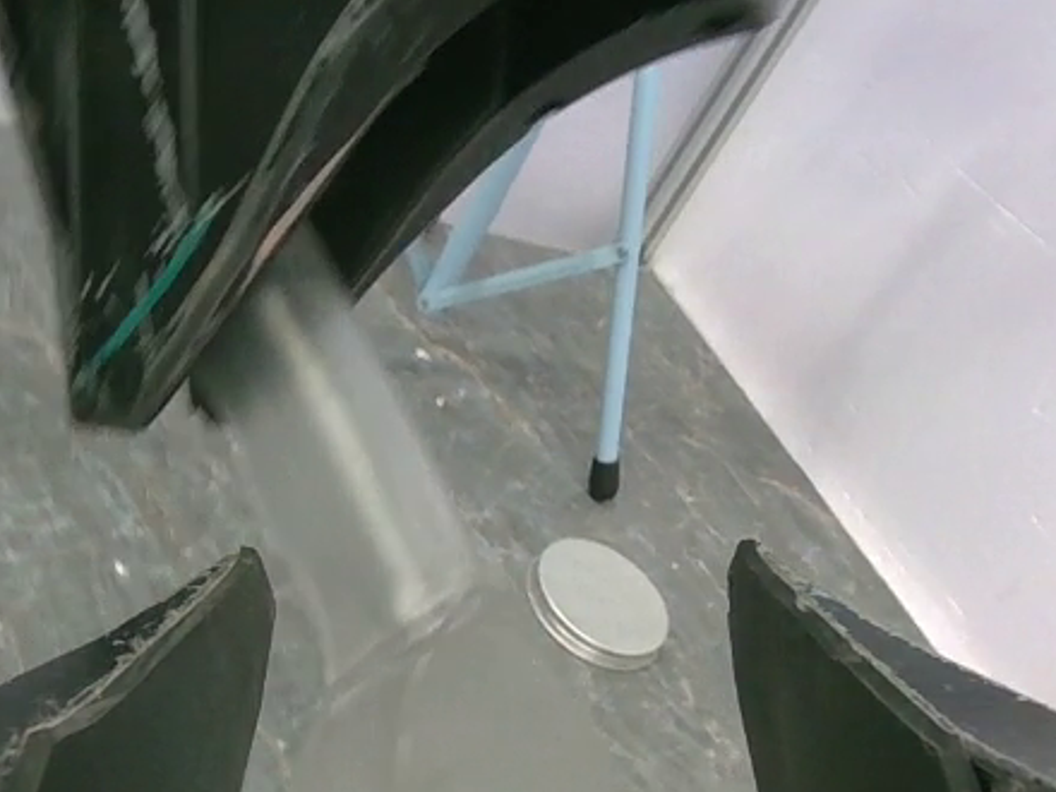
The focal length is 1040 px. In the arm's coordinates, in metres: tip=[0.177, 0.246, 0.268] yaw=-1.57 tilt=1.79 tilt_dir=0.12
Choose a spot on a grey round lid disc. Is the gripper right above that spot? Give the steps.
Grey round lid disc: at (601, 608)
Spot straight below the gripper: (470, 611)
Error right in the image ~ 0.183 m
Error up in the image ~ 0.297 m
Image right, in the arm's axes = (cos(yaw), sin(yaw)) = (cos(-1.57), sin(-1.57)) = (0.001, -1.000)
Image up, in the arm's axes = (-sin(yaw), cos(yaw)) = (1.000, 0.001)
Move = error right * image right + error up * image up = 0.183 * (0.001, -1.000) + 0.297 * (1.000, 0.001) = (0.297, -0.183) m
New position = tip + move = (0.177, 0.246) + (0.297, -0.183) = (0.474, 0.063) m
Distance to move = sqrt(0.297**2 + (-0.183)**2) = 0.349 m
Lined up (within 0.02 m)? 0.349 >= 0.02, so no
